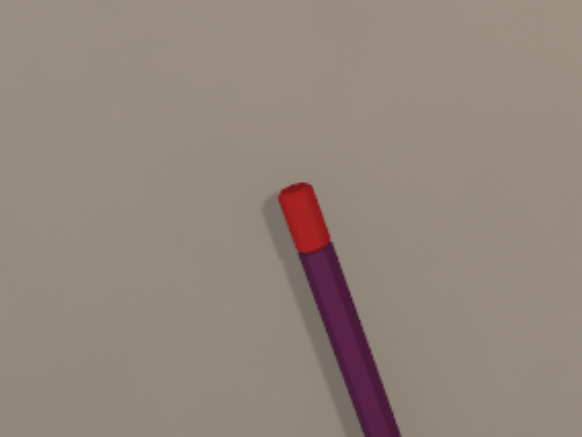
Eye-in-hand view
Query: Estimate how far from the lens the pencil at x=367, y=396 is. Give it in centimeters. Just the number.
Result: 23.6
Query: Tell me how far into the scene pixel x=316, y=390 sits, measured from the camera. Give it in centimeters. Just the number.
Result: 24.4
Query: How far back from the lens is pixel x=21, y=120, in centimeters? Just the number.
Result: 22.4
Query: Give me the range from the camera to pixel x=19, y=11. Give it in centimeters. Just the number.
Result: 21.6
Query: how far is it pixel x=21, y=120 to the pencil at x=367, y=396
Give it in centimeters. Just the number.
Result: 9.8
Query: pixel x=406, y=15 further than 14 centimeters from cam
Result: Yes
